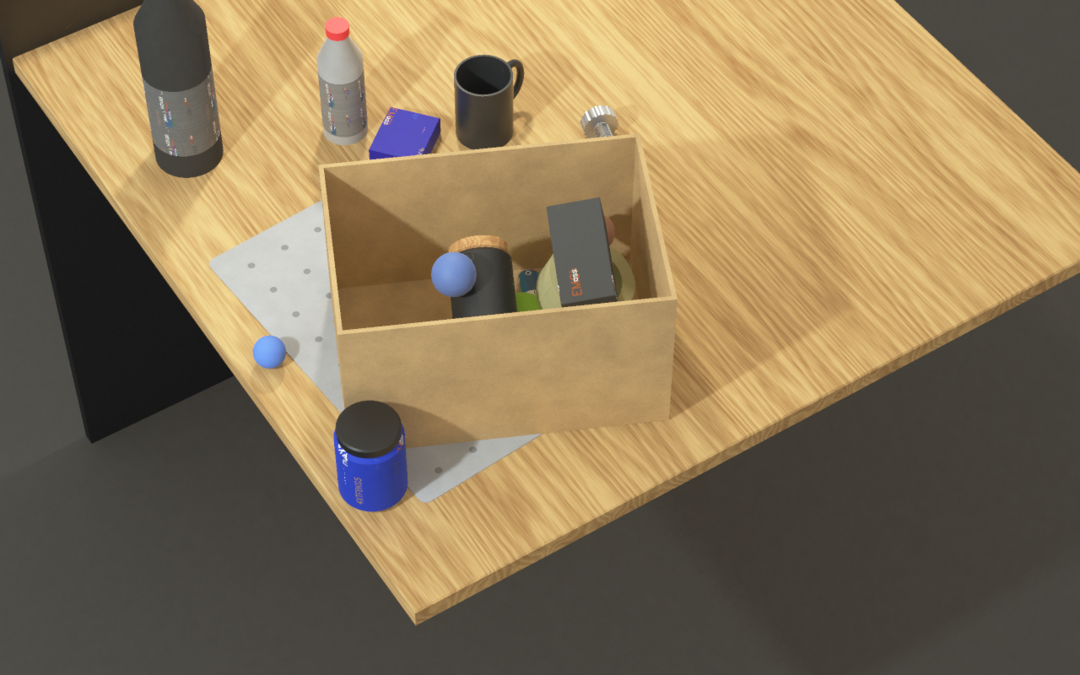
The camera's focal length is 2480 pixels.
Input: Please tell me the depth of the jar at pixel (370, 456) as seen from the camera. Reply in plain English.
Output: Approximately 9.1 feet.
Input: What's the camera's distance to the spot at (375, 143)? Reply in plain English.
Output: Close to 10.5 feet.
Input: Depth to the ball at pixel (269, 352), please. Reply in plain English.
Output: Approximately 9.7 feet.
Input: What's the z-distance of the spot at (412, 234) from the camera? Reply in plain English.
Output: 9.9 feet or so.
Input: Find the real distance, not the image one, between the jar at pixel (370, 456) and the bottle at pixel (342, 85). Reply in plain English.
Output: Around 1.9 feet.
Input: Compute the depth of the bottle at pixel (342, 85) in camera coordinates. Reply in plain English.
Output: The camera is 10.3 feet from the bottle at pixel (342, 85).
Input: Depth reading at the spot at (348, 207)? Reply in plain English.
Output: Close to 9.7 feet.
